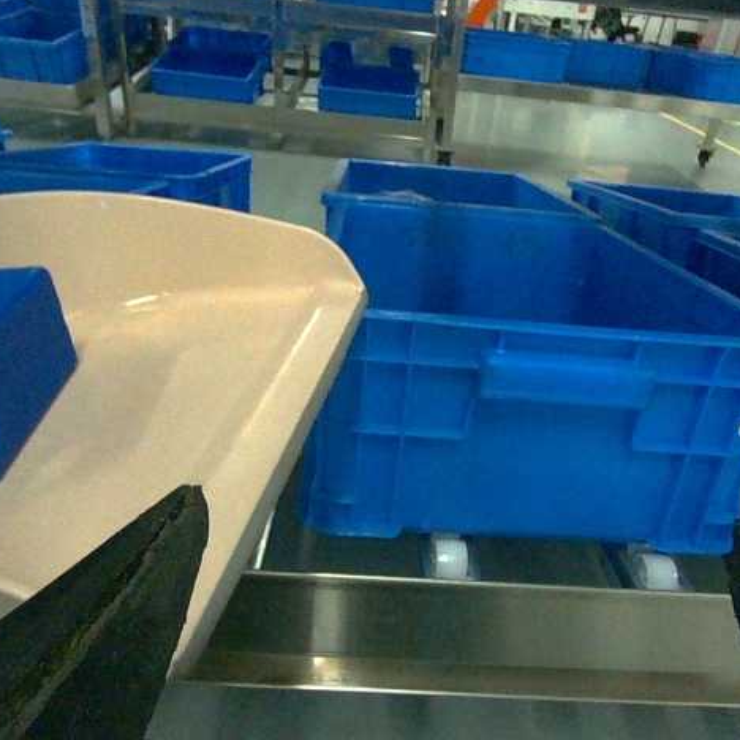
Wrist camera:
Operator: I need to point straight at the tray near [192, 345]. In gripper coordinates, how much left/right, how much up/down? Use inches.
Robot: It's 4.2 in left and 2.7 in down.
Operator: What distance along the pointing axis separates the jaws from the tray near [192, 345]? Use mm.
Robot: 188 mm forward.
